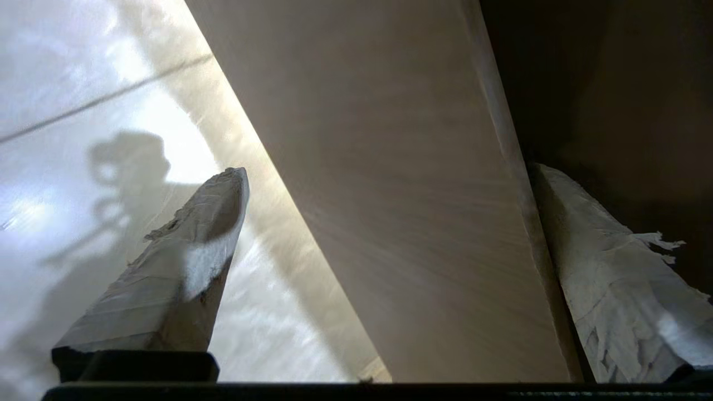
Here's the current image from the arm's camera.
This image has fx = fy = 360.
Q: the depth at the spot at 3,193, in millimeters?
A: The estimated depth of the spot at 3,193 from the camera is 396 millimeters.
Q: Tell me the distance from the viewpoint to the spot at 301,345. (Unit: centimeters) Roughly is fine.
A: From the lens, the spot at 301,345 is about 57 centimeters away.
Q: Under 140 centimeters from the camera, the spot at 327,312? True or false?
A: true
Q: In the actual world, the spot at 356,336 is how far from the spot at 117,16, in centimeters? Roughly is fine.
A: Straight-line distance, the spot at 356,336 to the spot at 117,16: 56 centimeters.
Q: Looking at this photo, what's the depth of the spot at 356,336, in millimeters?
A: The spot at 356,336 is at a depth of 613 millimeters.
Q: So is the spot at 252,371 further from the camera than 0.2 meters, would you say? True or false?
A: true
